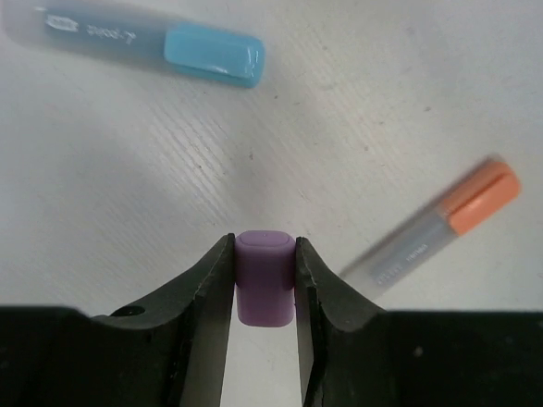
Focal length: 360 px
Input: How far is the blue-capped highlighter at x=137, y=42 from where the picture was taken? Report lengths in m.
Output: 0.166 meters
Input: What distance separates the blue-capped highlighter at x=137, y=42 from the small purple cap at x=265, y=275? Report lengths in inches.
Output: 4.8 inches
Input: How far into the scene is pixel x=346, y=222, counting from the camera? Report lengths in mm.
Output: 216 millimeters
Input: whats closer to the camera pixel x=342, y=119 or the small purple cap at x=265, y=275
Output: the small purple cap at x=265, y=275
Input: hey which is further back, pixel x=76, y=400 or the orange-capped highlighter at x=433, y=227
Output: the orange-capped highlighter at x=433, y=227
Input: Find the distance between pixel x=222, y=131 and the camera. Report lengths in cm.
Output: 19.5 centimeters
